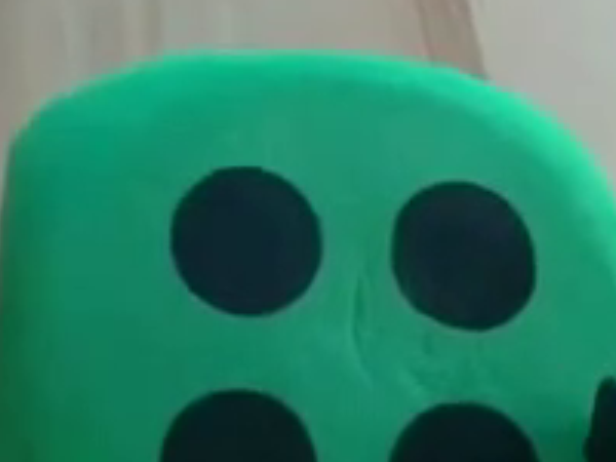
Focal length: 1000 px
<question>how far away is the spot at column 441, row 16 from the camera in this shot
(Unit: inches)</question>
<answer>About 8.6 in from the camera.</answer>
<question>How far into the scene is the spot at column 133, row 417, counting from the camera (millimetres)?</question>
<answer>It's 106 mm away.</answer>
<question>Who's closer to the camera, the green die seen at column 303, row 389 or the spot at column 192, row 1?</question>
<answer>Should be the green die seen at column 303, row 389.</answer>
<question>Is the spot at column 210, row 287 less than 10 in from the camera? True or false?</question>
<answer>True.</answer>
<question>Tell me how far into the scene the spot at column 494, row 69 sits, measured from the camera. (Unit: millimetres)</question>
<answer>Looks like 217 mm.</answer>
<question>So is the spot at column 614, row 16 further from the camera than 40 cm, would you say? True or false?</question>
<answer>False.</answer>
